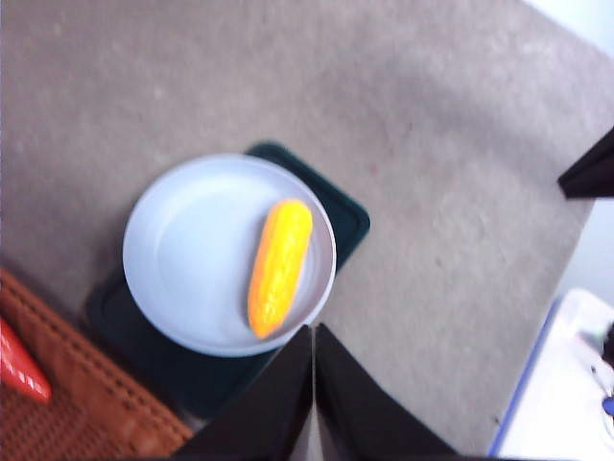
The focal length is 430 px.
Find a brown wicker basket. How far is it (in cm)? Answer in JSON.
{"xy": [86, 403], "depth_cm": 35.4}
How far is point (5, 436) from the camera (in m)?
0.342
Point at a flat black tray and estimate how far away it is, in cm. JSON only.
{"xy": [344, 216], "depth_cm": 49.8}
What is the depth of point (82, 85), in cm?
51.6
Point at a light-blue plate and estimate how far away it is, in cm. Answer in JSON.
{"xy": [183, 259], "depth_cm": 44.2}
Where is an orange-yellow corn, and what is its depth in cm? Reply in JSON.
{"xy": [278, 265], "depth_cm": 41.9}
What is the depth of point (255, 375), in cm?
40.4
